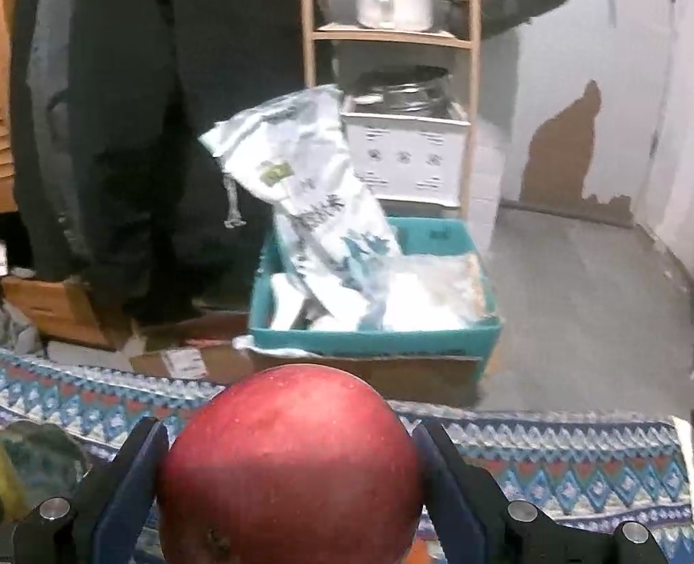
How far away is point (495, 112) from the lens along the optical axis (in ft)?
3.19

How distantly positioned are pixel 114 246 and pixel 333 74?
622 millimetres

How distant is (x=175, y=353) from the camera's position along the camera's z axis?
773mm

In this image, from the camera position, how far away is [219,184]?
0.62m

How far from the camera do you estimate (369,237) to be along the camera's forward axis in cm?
68.5

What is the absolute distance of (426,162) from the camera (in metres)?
0.73

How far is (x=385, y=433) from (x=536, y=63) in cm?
159.6

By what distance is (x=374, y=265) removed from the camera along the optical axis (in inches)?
25.16

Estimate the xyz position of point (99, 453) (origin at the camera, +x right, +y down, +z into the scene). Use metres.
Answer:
(-0.265, 0.184, 0.374)

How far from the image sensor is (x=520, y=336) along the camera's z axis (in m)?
1.06

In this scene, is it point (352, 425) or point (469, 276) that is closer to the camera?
point (352, 425)

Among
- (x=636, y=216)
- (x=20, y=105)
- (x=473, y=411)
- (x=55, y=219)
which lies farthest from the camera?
(x=636, y=216)

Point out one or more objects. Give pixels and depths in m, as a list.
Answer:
- teal crate (375, 334): 0.547 m
- red apple (289, 492): 0.071 m

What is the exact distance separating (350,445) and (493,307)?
0.54 meters

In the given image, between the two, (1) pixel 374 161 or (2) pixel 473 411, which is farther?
(1) pixel 374 161

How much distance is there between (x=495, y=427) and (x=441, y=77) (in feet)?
2.21

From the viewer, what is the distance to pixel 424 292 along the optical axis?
0.60m

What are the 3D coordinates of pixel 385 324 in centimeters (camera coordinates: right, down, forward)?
(5.3, 5.9, 58.6)
